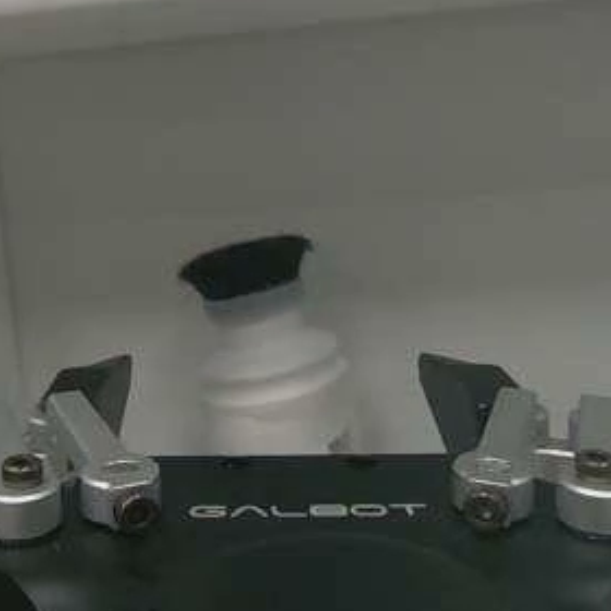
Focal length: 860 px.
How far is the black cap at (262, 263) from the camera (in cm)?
24.5
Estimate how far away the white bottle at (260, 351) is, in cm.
24.7
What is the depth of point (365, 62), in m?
0.24
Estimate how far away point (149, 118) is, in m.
0.25
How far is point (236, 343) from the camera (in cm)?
23.8
